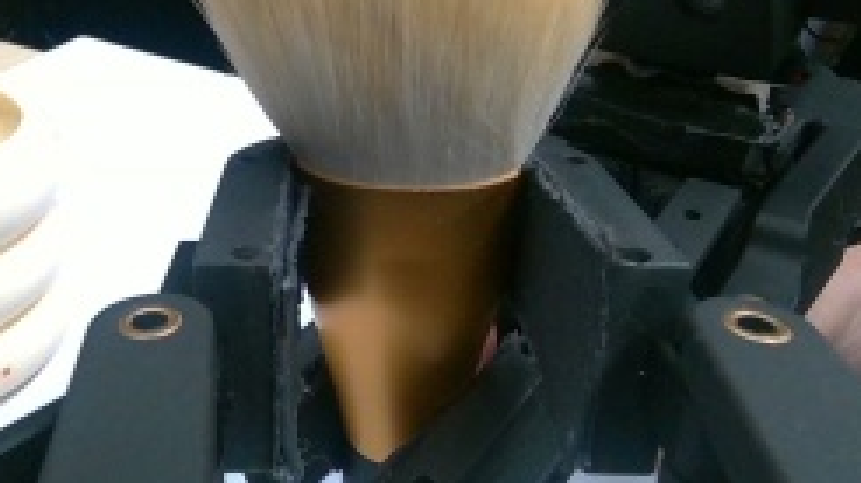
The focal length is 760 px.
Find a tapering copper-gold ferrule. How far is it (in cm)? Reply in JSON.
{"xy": [404, 246], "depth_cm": 8.8}
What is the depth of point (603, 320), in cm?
7.0
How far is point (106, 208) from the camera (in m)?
0.403
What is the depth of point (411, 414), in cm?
10.2
